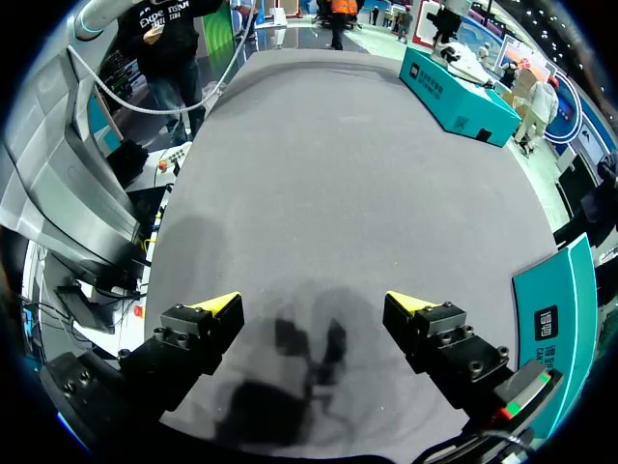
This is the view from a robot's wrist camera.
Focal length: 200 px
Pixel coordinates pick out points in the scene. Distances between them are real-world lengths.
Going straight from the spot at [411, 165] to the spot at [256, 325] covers 36.3 cm.
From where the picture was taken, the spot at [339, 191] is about 30.5 cm away.
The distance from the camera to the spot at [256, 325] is 21.0 cm.
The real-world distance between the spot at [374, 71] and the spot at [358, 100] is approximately 31.8 cm.
